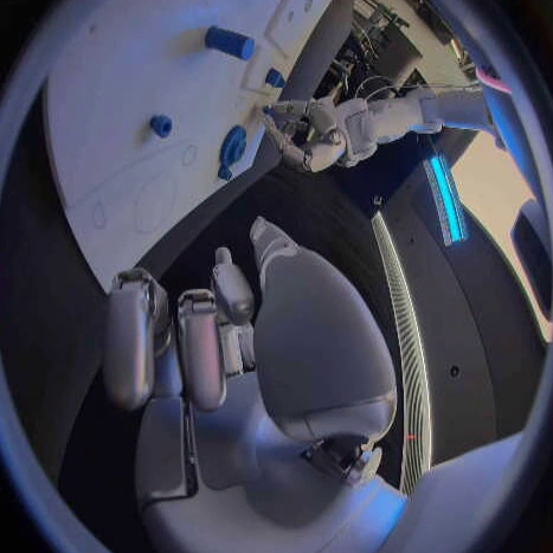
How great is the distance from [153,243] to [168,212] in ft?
0.132

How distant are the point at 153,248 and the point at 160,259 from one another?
0.037 meters

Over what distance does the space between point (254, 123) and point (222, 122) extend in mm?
114

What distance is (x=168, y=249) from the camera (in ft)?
0.773

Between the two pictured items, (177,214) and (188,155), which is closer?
(188,155)

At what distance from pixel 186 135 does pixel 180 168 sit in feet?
0.118

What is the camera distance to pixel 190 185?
0.194 m

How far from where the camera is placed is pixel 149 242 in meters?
0.171

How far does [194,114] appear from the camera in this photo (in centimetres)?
12.1

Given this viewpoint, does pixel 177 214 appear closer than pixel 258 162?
Yes

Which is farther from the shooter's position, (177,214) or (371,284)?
(371,284)

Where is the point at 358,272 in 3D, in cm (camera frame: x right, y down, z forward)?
(85.0, -3.0, 154.6)

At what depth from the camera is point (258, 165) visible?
0.477 meters

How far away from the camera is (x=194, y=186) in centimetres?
20.8

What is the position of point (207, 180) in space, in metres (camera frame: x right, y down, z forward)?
(-0.113, -0.128, 0.233)

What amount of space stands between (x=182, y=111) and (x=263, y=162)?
1.465 ft

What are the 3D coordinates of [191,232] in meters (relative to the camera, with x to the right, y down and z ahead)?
(-0.173, -0.072, 0.293)

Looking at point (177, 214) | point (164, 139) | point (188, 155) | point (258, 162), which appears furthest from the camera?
point (258, 162)

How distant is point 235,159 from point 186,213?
0.112m

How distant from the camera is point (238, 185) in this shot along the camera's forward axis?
411 mm

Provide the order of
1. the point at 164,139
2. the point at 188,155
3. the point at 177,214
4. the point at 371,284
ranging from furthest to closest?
1. the point at 371,284
2. the point at 177,214
3. the point at 188,155
4. the point at 164,139

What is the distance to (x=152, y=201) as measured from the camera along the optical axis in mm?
140

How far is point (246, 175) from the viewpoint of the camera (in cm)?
43.0
